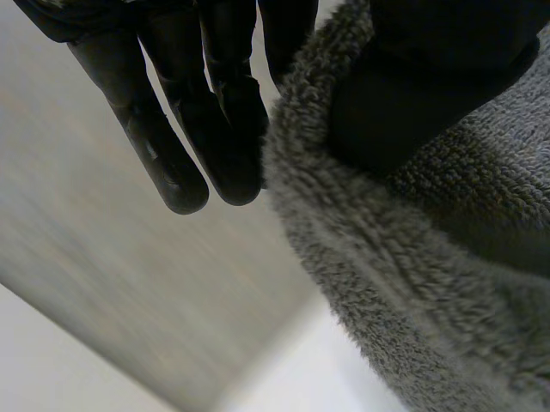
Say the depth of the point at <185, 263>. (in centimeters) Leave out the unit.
54.7

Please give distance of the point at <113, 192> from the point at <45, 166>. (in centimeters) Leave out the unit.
10.5

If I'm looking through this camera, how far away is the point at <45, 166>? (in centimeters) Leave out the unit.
50.3

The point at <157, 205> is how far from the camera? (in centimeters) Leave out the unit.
53.0

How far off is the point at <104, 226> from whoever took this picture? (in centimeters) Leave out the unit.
52.4

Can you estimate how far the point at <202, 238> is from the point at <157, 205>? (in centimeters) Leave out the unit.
8.7

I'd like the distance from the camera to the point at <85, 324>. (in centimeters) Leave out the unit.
54.4

